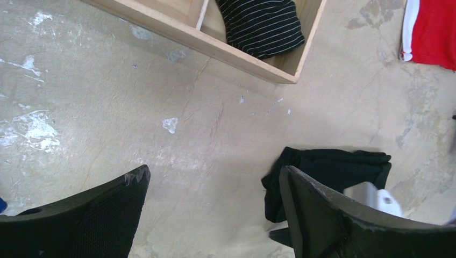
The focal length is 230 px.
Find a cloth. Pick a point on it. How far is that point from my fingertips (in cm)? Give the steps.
Where the fingertips would meet: pixel (219, 170), depth ≈ 14.8 cm
Cloth: pixel (262, 21), depth ≈ 20.4 cm
Ahead = object depth − fingertip depth = 20.4 − 14.8 = 5.6 cm
Right of the fingertips ≈ 3.5 cm
Down from the fingertips ≈ -12.2 cm
Straight-line distance = √(ahead² + right² + down²) = √(5.6² + 3.5² + (-12.2)²) = 13.9 cm
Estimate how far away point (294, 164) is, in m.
0.306
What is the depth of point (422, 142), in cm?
45.4
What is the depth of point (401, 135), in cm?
41.9
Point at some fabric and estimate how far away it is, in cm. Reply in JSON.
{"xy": [428, 48], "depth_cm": 37.3}
